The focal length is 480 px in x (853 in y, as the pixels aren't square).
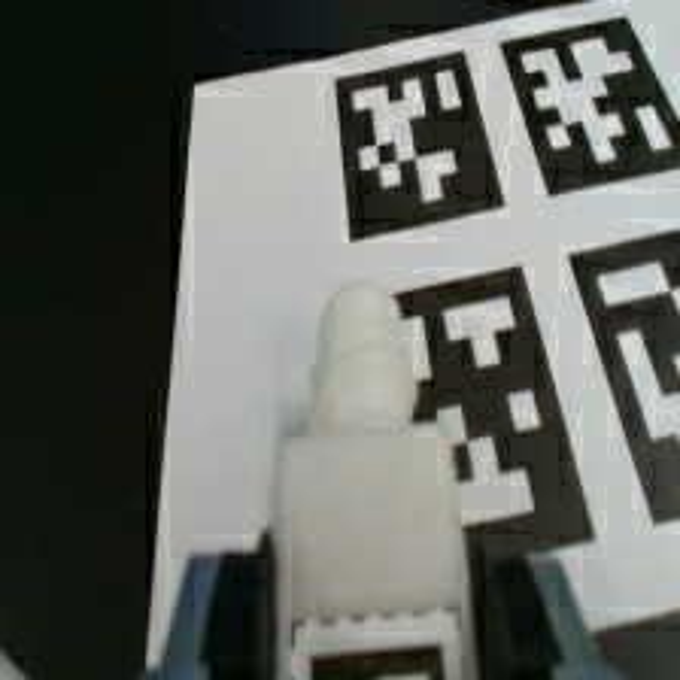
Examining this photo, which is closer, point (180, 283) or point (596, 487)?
point (596, 487)

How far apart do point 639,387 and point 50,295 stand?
0.166 m

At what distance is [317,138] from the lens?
6.49 inches

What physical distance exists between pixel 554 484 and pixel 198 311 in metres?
0.098

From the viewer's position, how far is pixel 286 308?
0.452 feet

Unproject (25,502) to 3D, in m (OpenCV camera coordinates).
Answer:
(-0.080, 0.024, 0.121)

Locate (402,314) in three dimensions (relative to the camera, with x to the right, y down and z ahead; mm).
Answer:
(16, -3, 134)

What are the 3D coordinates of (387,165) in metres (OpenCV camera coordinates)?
(0.014, -0.031, 0.157)

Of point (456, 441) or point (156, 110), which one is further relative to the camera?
point (156, 110)

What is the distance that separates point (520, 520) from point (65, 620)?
0.104 metres

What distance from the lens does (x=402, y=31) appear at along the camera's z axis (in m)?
0.185

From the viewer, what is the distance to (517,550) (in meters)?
0.107

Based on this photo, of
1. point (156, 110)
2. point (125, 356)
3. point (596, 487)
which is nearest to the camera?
point (596, 487)

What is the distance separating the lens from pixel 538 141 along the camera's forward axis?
15.6cm

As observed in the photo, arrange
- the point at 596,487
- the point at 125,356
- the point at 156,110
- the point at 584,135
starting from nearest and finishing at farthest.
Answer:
the point at 596,487
the point at 125,356
the point at 584,135
the point at 156,110

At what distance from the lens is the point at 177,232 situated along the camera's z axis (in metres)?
0.152

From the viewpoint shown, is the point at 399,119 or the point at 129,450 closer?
the point at 129,450

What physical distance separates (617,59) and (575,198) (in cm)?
4.7

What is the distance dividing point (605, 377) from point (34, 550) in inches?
5.61

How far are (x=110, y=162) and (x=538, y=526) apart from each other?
0.494 feet

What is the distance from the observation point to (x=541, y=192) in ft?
0.483

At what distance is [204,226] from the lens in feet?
0.500

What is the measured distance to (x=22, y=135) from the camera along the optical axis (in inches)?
7.01
